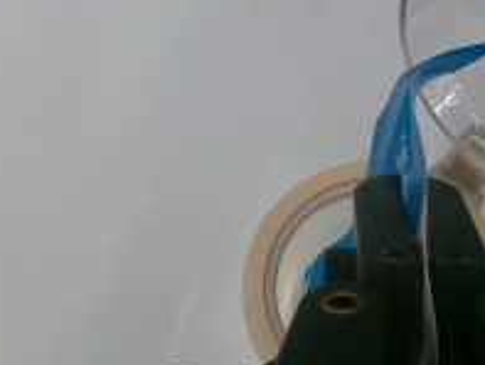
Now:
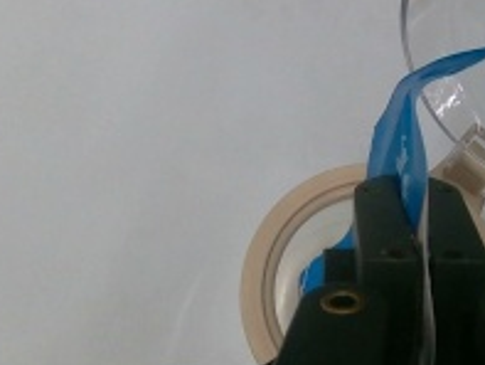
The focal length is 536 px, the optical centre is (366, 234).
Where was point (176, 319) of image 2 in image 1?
[177, 317]
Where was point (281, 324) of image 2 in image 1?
[284, 323]
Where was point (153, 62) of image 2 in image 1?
[156, 64]
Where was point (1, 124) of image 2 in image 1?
[5, 125]
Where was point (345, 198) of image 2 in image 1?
[345, 196]
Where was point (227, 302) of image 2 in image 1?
[228, 300]
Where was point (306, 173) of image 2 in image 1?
[307, 174]
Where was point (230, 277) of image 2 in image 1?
[231, 276]
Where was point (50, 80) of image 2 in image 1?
[54, 81]
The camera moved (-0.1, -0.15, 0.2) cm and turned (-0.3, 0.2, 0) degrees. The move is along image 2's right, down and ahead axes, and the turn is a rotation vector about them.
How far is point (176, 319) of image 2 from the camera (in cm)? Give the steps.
In image 1: (177, 317)
Lens distortion: small
Without the rotation = (177, 317) rotated by (0.3, -0.2, 0) degrees = (175, 314)
Parallax in y = 314 - 319 = -5 px, too small to triangulate
Depth ~ 23.7 cm
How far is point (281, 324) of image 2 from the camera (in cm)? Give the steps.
In image 1: (284, 323)
Lens distortion: small
Without the rotation = (284, 323) rotated by (0.3, -0.2, 0) degrees = (282, 320)
Parallax in y = 320 - 324 = -4 px, too small to triangulate
Depth ~ 15.4 cm
